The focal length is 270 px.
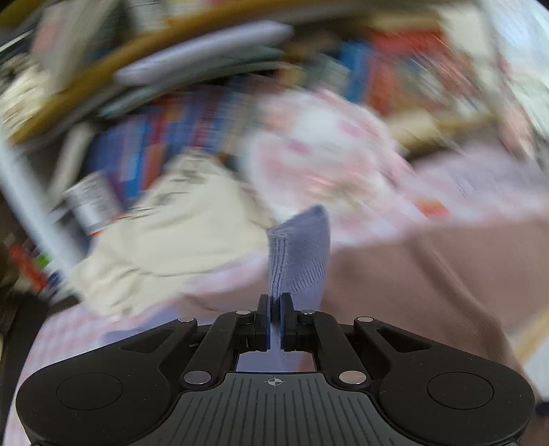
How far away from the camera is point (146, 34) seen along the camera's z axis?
253 mm

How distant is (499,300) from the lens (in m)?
0.150

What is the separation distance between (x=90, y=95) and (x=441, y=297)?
1.777 ft

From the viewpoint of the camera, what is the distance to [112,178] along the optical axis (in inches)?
15.56

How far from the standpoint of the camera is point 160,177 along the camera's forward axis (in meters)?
0.390

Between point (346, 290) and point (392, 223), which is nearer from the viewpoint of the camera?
point (346, 290)

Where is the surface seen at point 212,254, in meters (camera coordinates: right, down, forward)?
(-0.080, 0.040, 0.334)

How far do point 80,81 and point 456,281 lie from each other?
0.499 meters

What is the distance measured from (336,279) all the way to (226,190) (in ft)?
0.629

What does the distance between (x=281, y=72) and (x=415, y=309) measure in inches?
15.25

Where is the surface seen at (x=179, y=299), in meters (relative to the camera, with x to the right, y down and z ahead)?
(-0.115, 0.092, 0.296)

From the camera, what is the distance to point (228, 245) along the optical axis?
335mm

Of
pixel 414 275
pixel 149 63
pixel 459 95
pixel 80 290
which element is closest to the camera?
pixel 414 275

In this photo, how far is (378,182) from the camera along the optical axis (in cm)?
31.9

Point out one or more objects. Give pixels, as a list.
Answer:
- cuff [298, 254]

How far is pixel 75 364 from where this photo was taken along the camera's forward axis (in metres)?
0.052

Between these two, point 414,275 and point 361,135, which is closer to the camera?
point 414,275

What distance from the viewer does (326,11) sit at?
1.197 ft
